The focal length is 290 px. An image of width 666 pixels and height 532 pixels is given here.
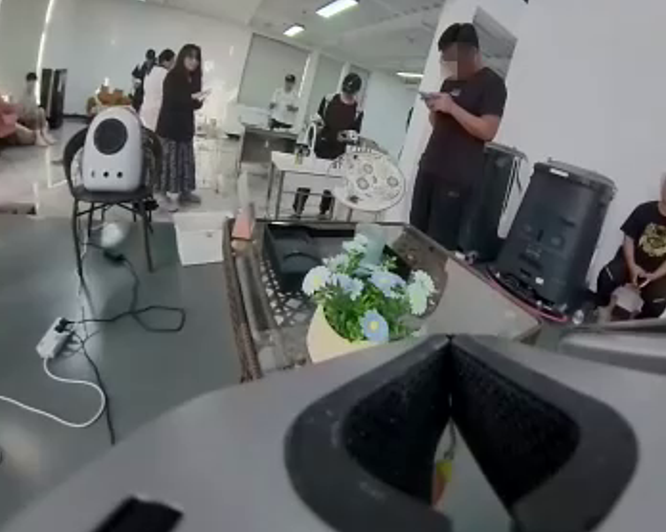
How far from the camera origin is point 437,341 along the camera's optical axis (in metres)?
0.10

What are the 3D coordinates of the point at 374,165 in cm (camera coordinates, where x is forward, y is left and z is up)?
(191.5, -25.9, 68.7)

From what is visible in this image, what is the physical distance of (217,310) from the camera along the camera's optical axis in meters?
1.46

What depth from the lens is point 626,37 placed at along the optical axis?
1.02 m

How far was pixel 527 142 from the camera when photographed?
6.737 ft

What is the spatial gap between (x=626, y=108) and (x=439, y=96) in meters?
1.74

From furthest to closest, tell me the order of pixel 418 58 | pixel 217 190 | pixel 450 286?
pixel 418 58
pixel 217 190
pixel 450 286

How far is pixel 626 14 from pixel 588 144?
1.31 meters

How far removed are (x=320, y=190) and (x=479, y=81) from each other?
4.813 feet

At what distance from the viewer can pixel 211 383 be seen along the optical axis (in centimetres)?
112.3

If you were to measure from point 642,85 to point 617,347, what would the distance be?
2713 mm

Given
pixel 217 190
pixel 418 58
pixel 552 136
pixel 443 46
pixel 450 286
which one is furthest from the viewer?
pixel 418 58

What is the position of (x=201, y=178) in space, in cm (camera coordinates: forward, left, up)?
(369.4, 171.0, 102.3)

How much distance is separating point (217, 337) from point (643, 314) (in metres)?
2.38

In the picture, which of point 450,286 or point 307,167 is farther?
point 307,167

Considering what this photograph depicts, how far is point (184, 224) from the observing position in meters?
1.66

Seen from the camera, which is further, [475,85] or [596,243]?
[596,243]

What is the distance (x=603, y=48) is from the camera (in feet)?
4.02

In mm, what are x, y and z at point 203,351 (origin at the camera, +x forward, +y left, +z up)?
(1241, 531, -351)

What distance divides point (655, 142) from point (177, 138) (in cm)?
403.6

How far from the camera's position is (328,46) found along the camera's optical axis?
444.1 centimetres

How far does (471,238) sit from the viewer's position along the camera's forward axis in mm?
2117
